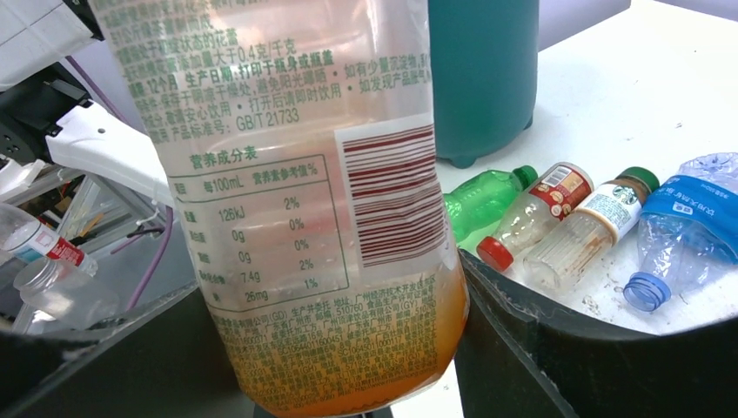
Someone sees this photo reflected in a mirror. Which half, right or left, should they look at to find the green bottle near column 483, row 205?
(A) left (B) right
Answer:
(A)
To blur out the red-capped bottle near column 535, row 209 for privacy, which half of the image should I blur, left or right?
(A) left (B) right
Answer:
(B)
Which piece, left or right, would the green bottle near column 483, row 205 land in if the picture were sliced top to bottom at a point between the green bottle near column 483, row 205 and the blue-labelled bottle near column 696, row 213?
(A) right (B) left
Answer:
(B)
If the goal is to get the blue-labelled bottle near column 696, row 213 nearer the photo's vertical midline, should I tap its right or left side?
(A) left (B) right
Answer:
(B)
